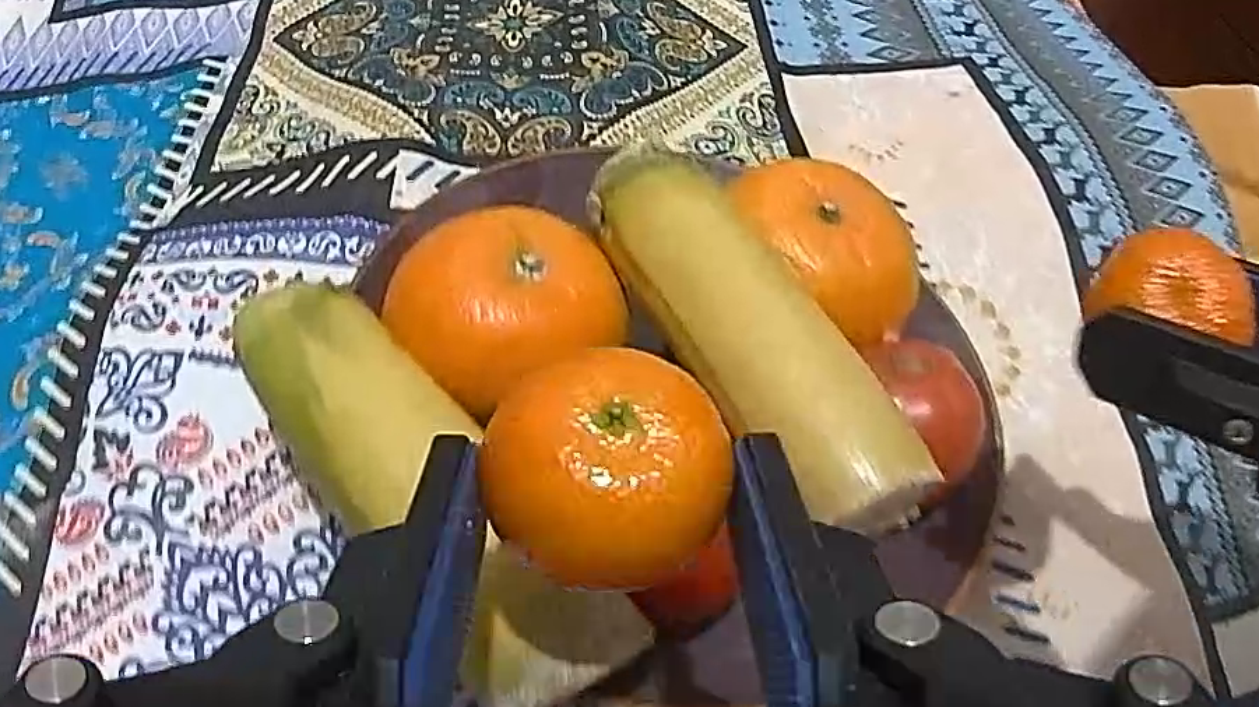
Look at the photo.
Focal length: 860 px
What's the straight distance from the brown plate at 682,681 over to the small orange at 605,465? 10.2 cm
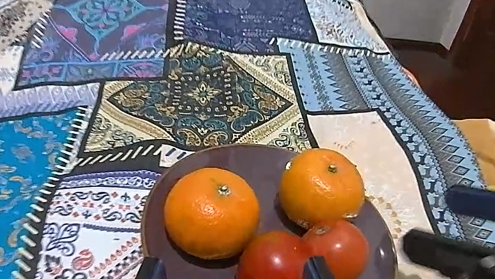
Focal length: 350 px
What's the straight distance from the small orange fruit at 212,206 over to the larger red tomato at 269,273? 5.5 cm
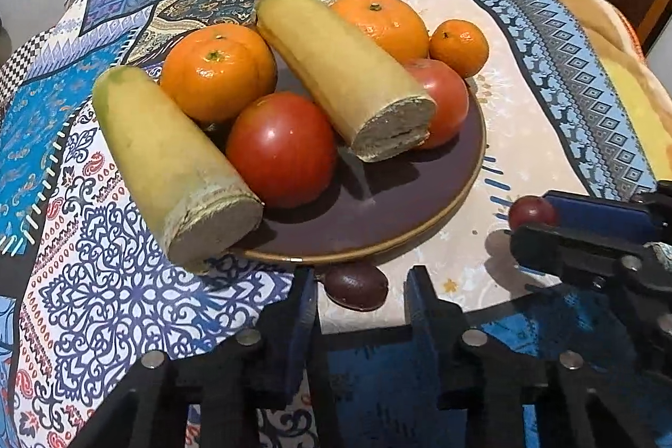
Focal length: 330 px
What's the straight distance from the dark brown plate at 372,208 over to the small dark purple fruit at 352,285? 3.9 cm
